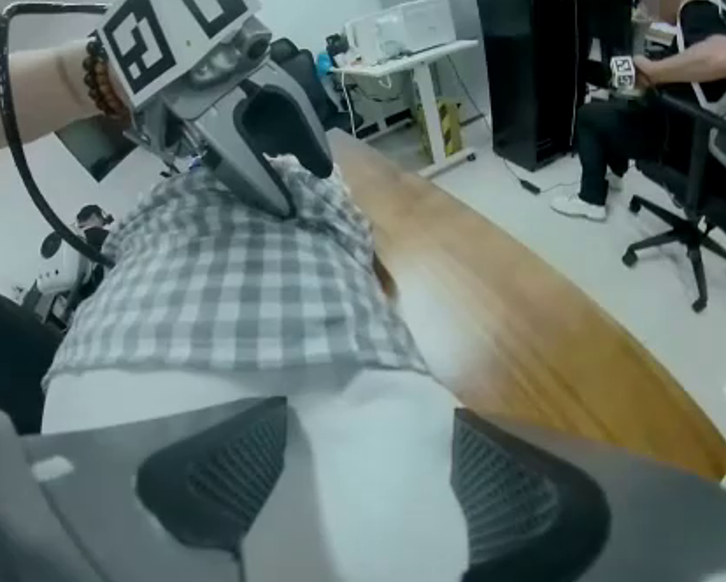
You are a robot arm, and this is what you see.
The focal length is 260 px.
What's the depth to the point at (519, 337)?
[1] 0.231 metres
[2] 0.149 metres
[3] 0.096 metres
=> 1
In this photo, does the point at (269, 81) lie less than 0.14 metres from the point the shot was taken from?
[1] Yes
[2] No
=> 2
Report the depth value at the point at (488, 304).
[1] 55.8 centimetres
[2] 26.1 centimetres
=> 2
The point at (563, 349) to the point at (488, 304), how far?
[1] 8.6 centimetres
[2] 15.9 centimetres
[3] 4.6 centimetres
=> 1
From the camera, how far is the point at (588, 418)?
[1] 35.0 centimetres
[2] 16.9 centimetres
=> 2
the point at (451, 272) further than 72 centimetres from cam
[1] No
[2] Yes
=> 1
